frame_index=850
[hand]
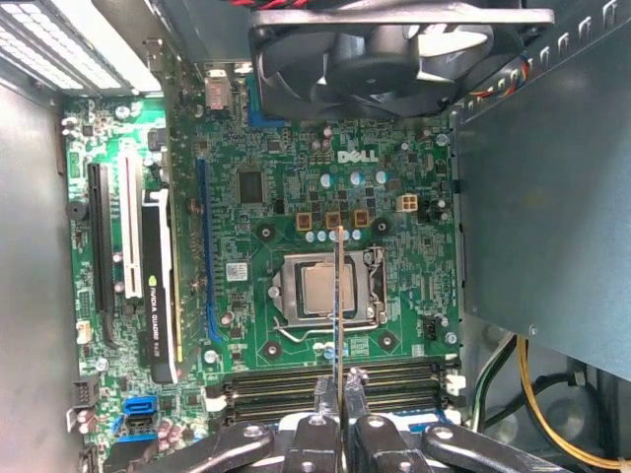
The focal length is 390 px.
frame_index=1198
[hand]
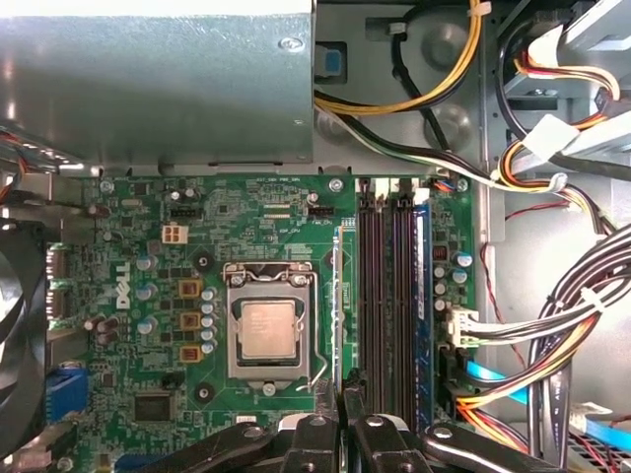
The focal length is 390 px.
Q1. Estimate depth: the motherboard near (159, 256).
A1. The camera is 8.8 inches from the motherboard near (159, 256).

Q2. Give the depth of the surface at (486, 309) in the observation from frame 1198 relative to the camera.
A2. The depth is 9.2 inches.

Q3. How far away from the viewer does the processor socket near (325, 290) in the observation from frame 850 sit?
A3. 9.7 inches, roughly.

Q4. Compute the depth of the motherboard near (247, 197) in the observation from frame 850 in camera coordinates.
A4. Roughly 9.7 inches.

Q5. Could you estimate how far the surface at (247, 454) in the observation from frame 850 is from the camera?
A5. The surface at (247, 454) in the observation from frame 850 sits about 3.5 inches away.

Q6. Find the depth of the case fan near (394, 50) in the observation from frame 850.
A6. It's about 5.5 inches away.

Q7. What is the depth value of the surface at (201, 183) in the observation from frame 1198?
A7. Roughly 8.9 inches from the viewpoint.

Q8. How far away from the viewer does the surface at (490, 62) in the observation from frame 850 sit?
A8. Depth: 6.0 inches.

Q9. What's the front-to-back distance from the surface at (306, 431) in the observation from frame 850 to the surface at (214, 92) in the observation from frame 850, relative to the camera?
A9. Roughly 4.8 inches farther from the camera.

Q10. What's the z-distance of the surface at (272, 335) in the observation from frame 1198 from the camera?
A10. I'd say 8.6 inches.

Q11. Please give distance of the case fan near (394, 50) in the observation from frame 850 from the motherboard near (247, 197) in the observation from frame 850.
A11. 5.4 inches

